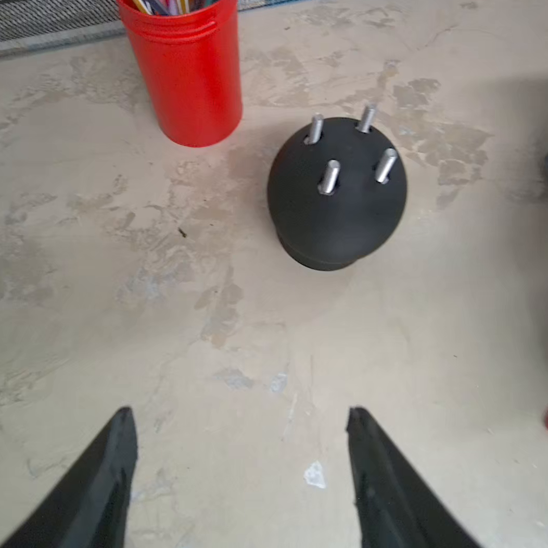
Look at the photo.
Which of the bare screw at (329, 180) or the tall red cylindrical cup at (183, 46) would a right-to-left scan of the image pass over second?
the tall red cylindrical cup
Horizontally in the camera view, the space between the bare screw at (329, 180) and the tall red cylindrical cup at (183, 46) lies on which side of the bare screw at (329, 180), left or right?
left
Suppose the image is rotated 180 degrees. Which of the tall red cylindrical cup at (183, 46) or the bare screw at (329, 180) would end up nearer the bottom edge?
the tall red cylindrical cup
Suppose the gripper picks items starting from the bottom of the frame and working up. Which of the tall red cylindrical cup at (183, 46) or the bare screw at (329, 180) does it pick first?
the bare screw
